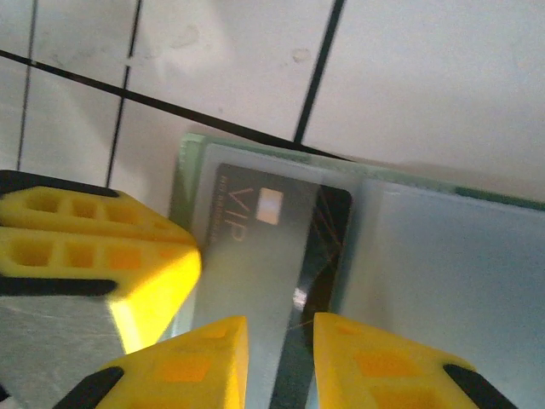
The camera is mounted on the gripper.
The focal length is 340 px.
**Question:** What's the distance to point (465, 98) from the camera position?
**Answer:** 8.8 centimetres

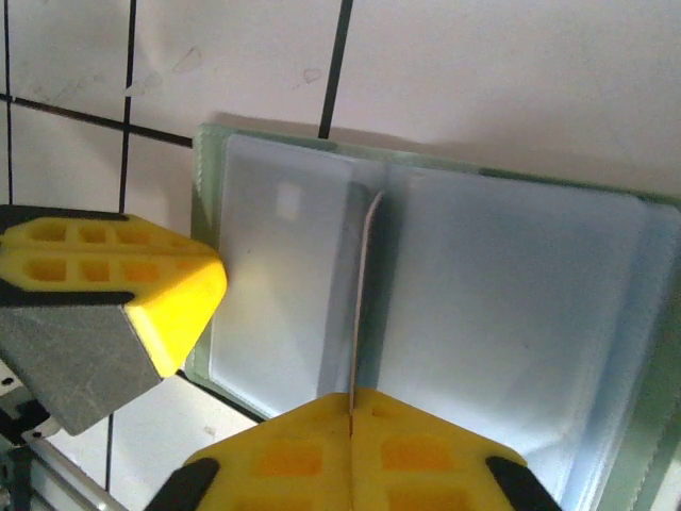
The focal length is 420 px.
**Question:** What's the distance to point (258, 220) from the camera position?
**Answer:** 14.0 centimetres

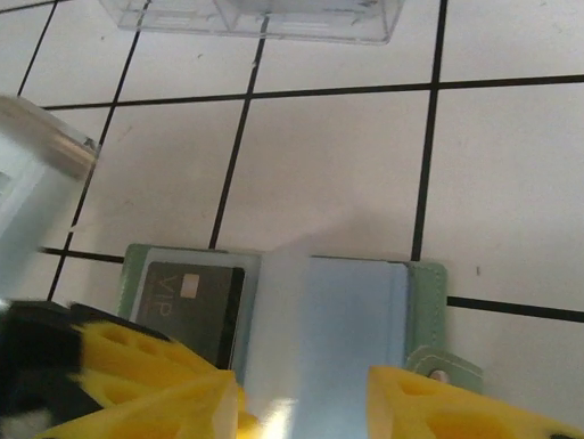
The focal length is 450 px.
**Question:** What's the distance to point (31, 143) from the camera position?
**Answer:** 9.5 centimetres

